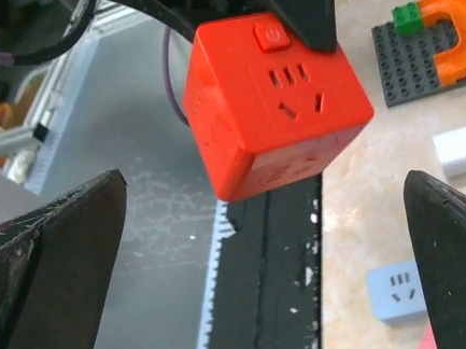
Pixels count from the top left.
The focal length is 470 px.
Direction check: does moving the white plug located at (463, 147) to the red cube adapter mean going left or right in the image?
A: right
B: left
B: left
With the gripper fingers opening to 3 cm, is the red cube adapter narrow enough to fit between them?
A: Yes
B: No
B: No
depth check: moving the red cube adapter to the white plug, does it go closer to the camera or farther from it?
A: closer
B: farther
B: farther
